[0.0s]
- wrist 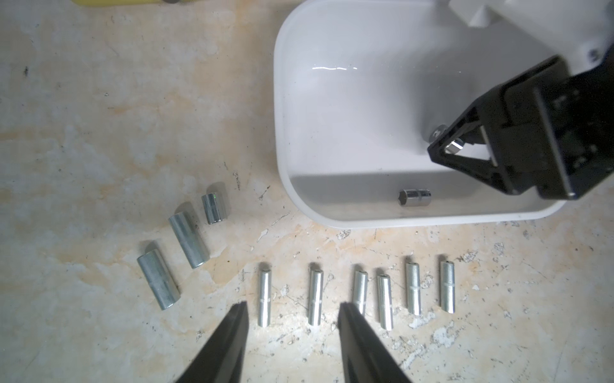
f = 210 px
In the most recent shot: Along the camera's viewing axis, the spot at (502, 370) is 8.9in out.
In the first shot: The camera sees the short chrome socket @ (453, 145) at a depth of 6.9in.
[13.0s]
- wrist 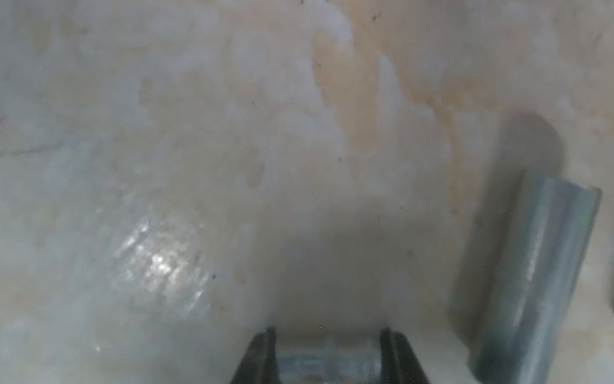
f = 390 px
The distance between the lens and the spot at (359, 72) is 3.6in.
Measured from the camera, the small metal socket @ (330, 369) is 3.8in away.
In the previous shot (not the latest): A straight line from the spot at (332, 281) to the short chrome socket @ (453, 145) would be 6.1in long.
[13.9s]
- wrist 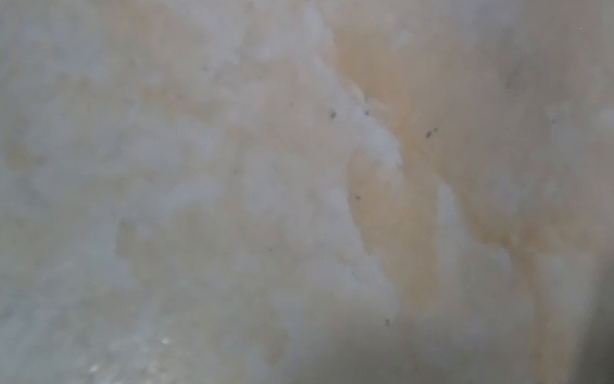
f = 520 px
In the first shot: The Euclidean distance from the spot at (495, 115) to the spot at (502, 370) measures 10.3in.
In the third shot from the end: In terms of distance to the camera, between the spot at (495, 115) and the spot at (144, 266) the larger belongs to the spot at (144, 266).
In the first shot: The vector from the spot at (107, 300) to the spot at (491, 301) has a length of 15.0in.
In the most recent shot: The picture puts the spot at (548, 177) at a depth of 3.7in.
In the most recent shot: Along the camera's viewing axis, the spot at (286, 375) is 3.8in out.
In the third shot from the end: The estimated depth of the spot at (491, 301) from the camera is 9.1in.
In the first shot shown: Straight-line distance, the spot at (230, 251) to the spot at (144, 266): 2.7in.
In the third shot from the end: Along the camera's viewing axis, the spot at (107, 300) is 7.6in out.
